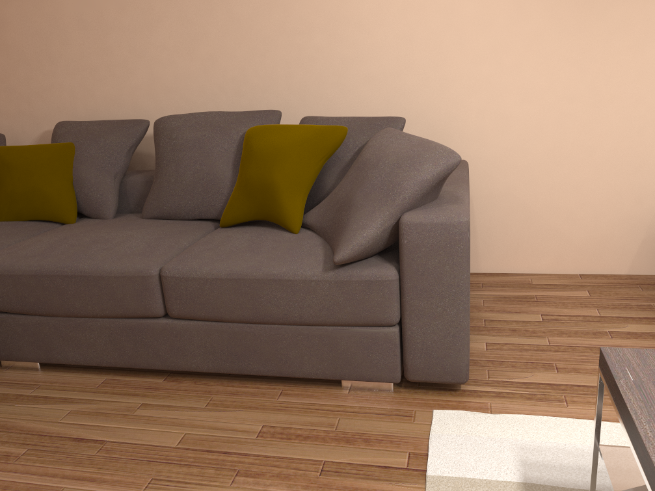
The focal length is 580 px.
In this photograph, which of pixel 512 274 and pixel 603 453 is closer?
pixel 603 453

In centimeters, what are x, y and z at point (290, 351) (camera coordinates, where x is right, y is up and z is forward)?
(-16, -45, 242)

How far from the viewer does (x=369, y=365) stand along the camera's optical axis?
92.9 inches

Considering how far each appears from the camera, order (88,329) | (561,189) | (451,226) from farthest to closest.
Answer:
(561,189)
(88,329)
(451,226)

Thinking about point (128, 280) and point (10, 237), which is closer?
point (128, 280)

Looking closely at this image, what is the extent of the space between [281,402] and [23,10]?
316 cm

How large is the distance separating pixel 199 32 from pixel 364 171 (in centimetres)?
179

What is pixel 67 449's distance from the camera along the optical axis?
218 cm

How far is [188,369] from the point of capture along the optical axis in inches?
101

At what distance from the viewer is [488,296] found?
3266 millimetres

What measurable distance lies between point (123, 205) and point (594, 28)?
9.37 ft

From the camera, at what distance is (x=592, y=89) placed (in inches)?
125

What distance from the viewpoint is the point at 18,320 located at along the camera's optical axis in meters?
2.70

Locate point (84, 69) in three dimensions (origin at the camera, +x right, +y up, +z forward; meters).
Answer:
(-1.60, 1.16, 3.81)

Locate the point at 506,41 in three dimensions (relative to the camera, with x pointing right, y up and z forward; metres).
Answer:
(0.99, 1.13, 3.20)

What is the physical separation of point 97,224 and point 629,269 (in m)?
3.08

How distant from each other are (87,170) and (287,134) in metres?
1.33

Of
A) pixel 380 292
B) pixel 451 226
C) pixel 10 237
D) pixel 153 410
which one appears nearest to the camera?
pixel 451 226

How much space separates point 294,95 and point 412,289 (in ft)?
5.90

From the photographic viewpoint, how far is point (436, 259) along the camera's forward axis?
85.0 inches

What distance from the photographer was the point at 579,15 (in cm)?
308

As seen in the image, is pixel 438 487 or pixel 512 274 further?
pixel 512 274

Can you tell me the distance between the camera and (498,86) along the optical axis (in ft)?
10.7
